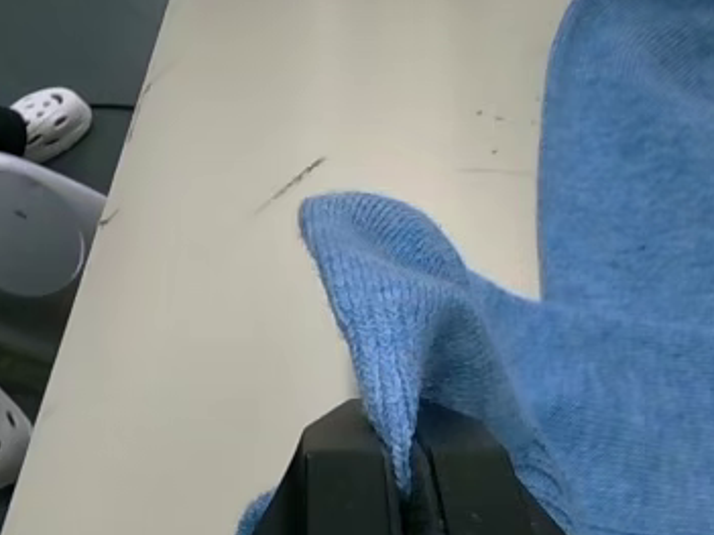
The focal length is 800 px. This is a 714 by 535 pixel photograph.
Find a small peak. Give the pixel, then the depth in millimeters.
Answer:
(371, 293), 91 millimeters

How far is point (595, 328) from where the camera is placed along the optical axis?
5.88 inches

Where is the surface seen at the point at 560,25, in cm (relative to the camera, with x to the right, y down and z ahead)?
(4.8, -5.7, 19.7)

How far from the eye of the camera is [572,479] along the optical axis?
130mm

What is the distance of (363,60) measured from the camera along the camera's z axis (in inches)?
7.79

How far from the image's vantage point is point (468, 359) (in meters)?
0.110

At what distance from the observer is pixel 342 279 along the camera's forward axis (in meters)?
0.094

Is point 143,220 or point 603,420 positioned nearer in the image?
point 603,420

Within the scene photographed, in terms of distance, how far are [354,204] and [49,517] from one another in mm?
77

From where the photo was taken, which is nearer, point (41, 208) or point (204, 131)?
point (204, 131)

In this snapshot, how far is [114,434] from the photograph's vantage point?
5.68 inches

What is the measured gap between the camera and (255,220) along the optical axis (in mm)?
172

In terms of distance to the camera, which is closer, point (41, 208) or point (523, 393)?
point (523, 393)

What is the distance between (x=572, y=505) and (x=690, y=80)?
0.357 ft

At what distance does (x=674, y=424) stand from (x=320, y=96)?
0.107 m

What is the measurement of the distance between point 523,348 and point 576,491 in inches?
1.10

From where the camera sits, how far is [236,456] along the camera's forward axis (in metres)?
0.141

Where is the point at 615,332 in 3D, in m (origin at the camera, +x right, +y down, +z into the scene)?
(0.047, 0.012, 0.149)
